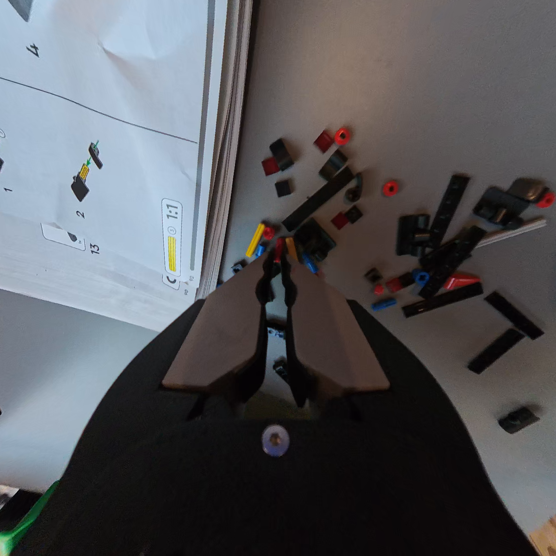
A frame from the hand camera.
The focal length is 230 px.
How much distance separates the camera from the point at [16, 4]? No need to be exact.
approximately 9 cm
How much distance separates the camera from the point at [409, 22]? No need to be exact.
approximately 10 cm
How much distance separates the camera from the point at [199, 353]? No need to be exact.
approximately 7 cm
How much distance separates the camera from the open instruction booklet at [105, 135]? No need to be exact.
approximately 11 cm
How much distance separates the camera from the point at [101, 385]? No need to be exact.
approximately 22 cm
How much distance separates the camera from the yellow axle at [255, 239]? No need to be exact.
approximately 15 cm
